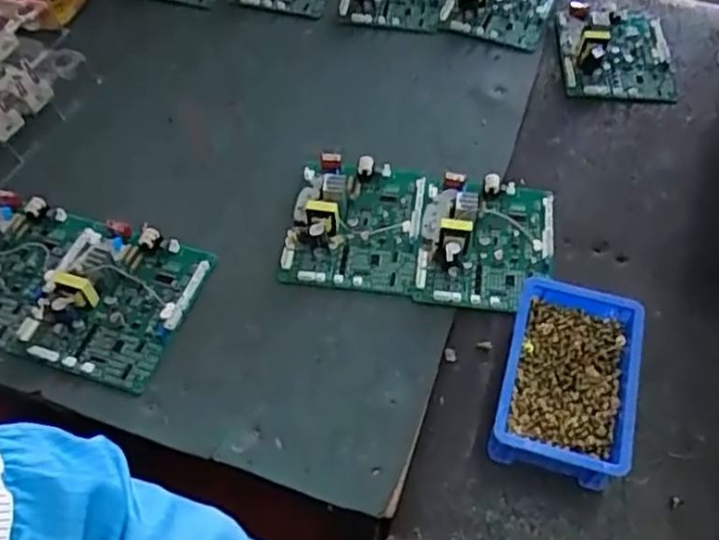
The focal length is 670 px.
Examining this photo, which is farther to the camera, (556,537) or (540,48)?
(540,48)

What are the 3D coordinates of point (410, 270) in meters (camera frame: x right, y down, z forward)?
(0.047, 0.001, 0.624)

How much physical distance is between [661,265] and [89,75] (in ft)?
2.124

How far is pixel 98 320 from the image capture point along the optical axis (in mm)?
602

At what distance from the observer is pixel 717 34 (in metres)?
0.842

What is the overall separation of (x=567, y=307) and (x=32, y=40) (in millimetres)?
669

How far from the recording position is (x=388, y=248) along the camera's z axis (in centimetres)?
63.6

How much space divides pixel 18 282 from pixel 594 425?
20.44 inches

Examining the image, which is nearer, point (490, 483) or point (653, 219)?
point (490, 483)

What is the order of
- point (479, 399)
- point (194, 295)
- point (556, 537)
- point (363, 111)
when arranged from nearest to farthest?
point (556, 537) → point (479, 399) → point (194, 295) → point (363, 111)

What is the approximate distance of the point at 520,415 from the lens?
0.510m

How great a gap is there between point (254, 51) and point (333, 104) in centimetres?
14.4

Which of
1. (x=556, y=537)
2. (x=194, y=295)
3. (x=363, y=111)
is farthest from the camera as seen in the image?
(x=363, y=111)

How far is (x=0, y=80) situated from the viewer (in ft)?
2.428

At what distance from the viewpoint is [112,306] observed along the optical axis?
609 mm

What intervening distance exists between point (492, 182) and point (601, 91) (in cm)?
21.4

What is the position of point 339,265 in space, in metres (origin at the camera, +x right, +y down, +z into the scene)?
(-0.019, -0.004, 0.624)

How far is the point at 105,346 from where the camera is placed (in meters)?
0.590

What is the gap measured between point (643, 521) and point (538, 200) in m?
0.306

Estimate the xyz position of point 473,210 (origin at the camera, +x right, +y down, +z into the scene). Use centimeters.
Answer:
(10.6, -5.5, 62.2)

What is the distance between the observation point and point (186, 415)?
0.554 m

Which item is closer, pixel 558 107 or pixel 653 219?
pixel 653 219

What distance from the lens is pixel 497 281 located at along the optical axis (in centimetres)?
61.4
